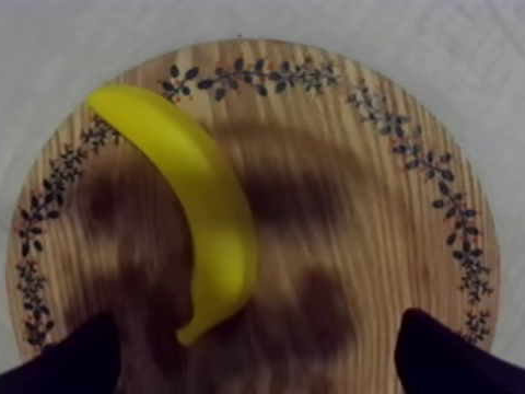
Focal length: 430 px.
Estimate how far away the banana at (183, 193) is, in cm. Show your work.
True size ≈ 14.1 cm
Endpoints: (143, 89), (230, 316)
Size in the image = √((230 − 143)² + (316 − 89)²) = 243 px
Depth = focal length × true size / size in the image = 430 × 14.1 / 243 = 25.0 cm
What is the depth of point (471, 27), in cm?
23.7
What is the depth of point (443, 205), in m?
0.24
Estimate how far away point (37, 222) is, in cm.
25.4
